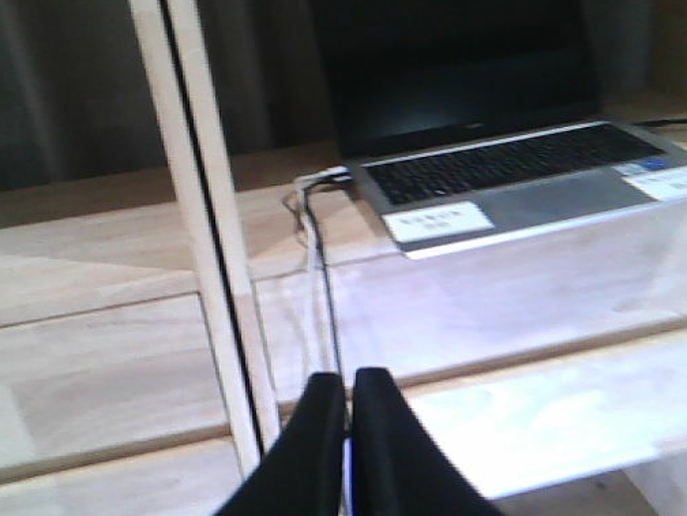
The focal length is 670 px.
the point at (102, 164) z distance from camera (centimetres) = 88.3
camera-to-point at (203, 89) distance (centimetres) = 50.3
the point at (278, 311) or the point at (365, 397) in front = point at (365, 397)
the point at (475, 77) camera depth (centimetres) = 74.7
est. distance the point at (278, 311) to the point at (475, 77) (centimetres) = 35.5
